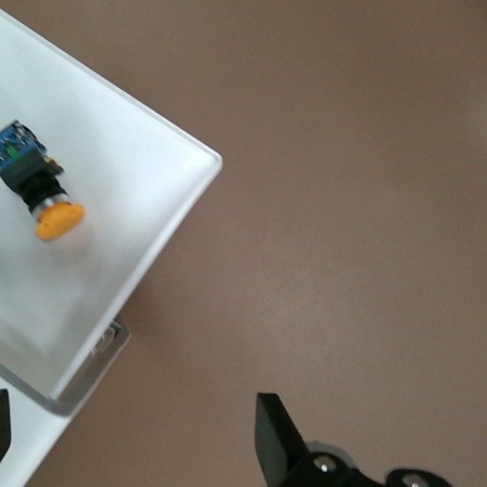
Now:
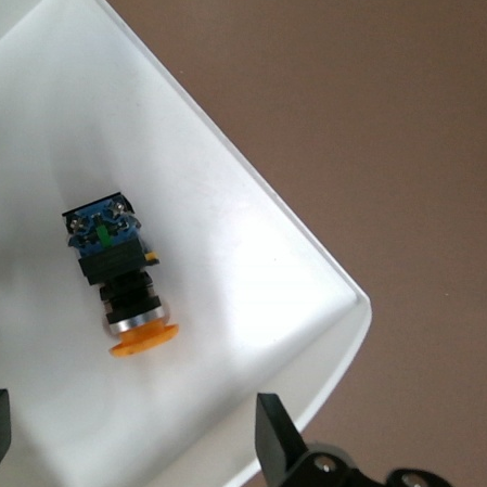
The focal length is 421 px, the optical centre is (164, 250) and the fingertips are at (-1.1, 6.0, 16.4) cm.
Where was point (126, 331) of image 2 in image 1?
[42, 214]
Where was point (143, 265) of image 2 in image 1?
[44, 165]
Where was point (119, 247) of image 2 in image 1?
[25, 157]
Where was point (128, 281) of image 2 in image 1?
[37, 179]
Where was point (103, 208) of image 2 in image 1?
[8, 134]
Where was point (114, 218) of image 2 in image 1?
[17, 139]
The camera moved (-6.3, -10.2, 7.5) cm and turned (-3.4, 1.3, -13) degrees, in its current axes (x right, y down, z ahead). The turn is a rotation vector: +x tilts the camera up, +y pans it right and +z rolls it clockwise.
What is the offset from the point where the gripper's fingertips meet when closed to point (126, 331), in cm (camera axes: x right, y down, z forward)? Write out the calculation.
Match in image 1: (42, 214)
Lens distortion: small
Without the rotation = (42, 214) rotated by (3.4, -1.3, 13) degrees = (45, 160)
Disparity in y = 160 - 331 = -171 px
Pixels from centre = 160 - 250 = -90 px
Depth = (focal length × move down - pixels from centre × move ahead) / disparity = (421 × (-10.2) - (-90) × 7.5) / (-171) = (-4294.2 - (-675)) / (-171) = -3619.2 / (-171) = 21.2 cm
Right of the camera = (x - centre x) × depth / focal length = (126 - 164) × 21.2 / 421 = -1.9 cm
Down from the camera = (y - centre y) × depth / focal length = (331 - 250) × 21.2 / 421 = 4.1 cm
From the fingertips = (right, down, depth) - fingertips = (-1.9, 4.1, 21.2) - (-1.1, 6.0, 16.4) = (-0.8, -1.9, 4.8) cm
If I closed now, would that point be between the fingertips? no
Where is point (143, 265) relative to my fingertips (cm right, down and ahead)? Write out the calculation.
Match in image 1: (44, 165)
Lens distortion: small
Without the rotation = (44, 165) rotated by (3.4, -1.3, 13) degrees = (57, 112)
Disparity in y = 112 - 265 = -153 px
Pixels from centre = 112 - 250 = -138 px
Depth = (focal length × move down - pixels from centre × move ahead) / disparity = (421 × (-10.2) - (-138) × 7.5) / (-153) = (-4294.2 - (-1035)) / (-153) = -3259.2 / (-153) = 21.3 cm
Right of the camera = (x - centre x) × depth / focal length = (143 - 164) × 21.3 / 421 = -1.1 cm
Down from the camera = (y - centre y) × depth / focal length = (265 - 250) × 21.3 / 421 = 0.8 cm
From the fingertips = (right, down, depth) - fingertips = (-1.1, 0.8, 21.3) - (-1.1, 6.0, 16.4) = (0.0, -5.2, 4.9) cm
If I closed now, would that point be between the fingertips? no
